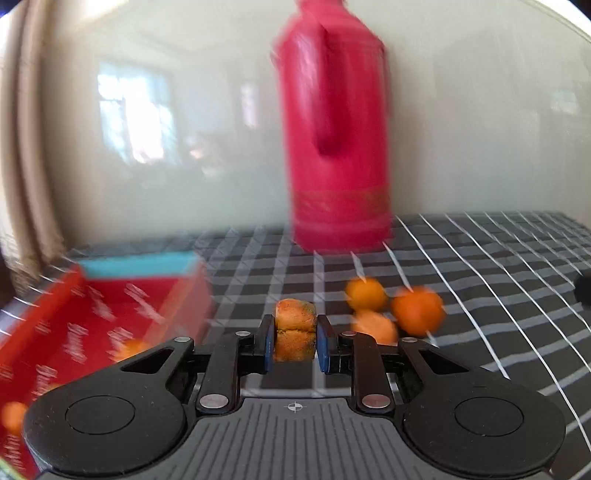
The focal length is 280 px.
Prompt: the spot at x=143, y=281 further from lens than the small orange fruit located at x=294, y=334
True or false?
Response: True

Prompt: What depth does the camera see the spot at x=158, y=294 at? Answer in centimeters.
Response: 26.0 cm

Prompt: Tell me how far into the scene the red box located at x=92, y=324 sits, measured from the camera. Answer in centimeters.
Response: 23.3 cm

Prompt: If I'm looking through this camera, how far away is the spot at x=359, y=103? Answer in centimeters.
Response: 27.0 cm

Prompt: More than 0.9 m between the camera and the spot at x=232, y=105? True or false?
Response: False

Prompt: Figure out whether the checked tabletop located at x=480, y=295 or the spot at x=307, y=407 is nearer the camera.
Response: The spot at x=307, y=407

